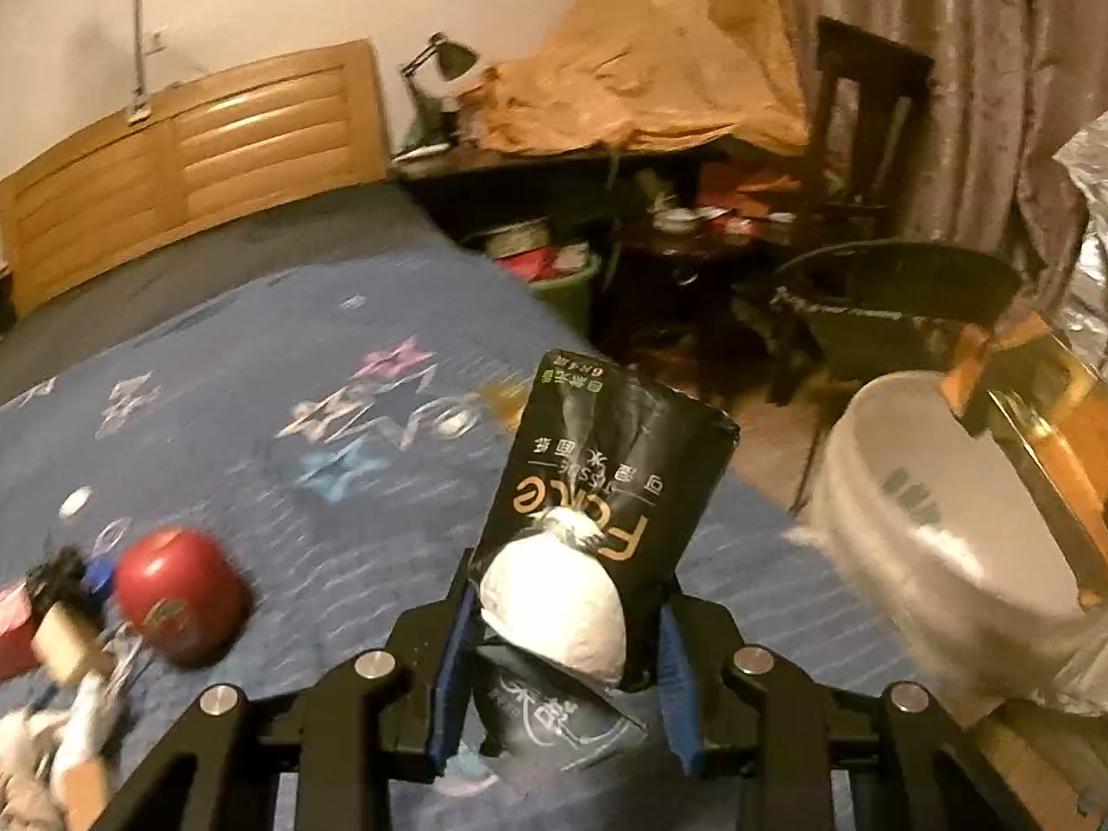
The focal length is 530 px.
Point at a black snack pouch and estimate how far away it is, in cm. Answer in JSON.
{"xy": [613, 488], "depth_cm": 9.6}
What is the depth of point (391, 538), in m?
0.287
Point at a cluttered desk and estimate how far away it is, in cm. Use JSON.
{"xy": [648, 152], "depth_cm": 119.8}
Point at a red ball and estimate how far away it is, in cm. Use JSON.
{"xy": [178, 596], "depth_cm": 20.9}
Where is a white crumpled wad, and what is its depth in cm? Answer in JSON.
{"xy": [553, 609], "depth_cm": 8.6}
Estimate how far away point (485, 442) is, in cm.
35.5
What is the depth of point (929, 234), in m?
0.988
